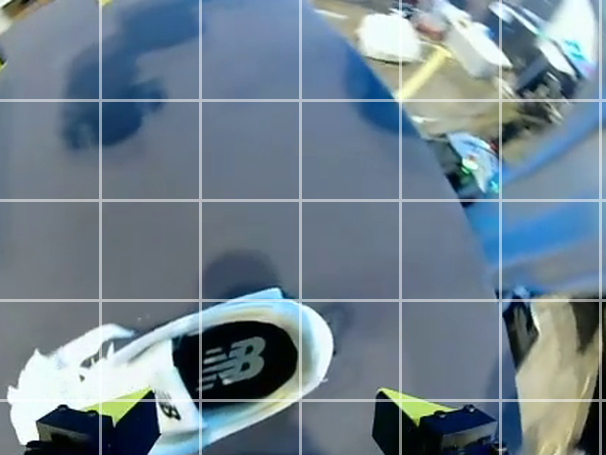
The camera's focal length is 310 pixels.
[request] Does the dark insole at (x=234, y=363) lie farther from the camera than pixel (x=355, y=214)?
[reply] No
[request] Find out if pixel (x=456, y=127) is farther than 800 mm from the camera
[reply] Yes
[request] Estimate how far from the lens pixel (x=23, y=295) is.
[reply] 210 mm
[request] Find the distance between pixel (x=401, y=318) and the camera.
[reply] 275 mm
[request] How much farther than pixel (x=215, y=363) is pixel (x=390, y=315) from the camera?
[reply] 77 mm
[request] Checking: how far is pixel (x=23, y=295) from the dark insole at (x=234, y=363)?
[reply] 241 mm
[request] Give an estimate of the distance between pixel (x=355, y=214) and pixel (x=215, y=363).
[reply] 189 mm
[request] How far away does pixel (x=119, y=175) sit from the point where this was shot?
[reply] 270 mm
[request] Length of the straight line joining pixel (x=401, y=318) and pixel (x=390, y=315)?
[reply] 13 mm
